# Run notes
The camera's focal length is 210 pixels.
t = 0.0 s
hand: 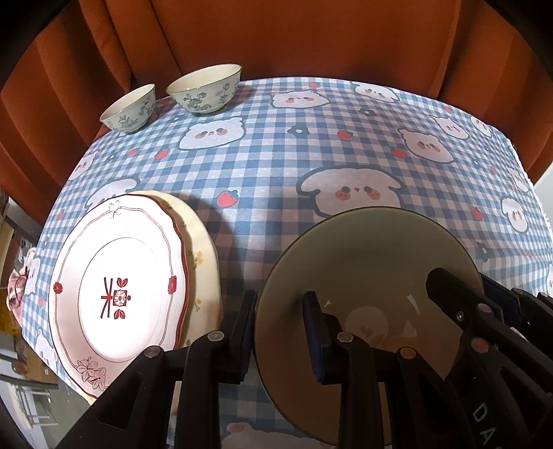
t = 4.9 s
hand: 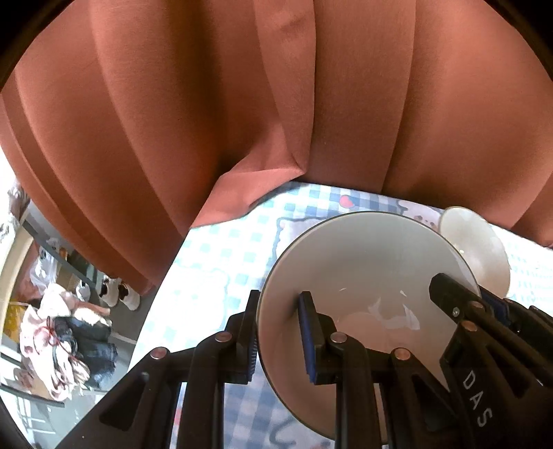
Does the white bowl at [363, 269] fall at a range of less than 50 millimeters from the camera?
no
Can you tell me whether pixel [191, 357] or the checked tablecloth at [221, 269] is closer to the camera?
pixel [191, 357]
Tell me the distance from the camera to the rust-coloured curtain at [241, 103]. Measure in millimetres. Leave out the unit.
253
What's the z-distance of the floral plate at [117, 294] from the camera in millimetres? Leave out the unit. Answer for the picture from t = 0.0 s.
142
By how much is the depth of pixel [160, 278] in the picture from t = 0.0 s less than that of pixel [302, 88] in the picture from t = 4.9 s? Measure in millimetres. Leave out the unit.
23
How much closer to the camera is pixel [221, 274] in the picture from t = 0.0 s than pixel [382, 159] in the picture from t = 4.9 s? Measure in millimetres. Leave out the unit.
62
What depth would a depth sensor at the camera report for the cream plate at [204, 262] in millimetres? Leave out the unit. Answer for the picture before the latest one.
135
